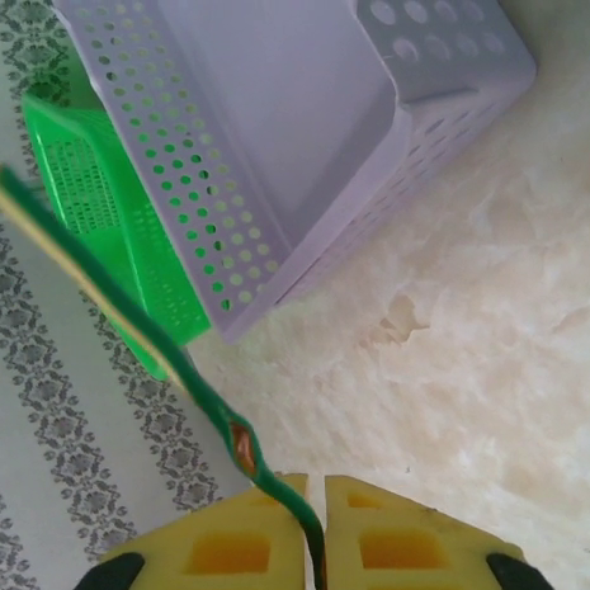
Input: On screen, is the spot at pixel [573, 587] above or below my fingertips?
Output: The spot at pixel [573, 587] appears below the fingertips in the photo.
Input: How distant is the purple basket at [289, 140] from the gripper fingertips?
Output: Estimated at 11.4 inches.
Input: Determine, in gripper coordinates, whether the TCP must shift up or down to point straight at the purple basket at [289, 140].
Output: Shift up.
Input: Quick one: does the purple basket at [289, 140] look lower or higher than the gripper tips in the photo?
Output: In the photo, the purple basket at [289, 140] appears higher than the gripper tips.
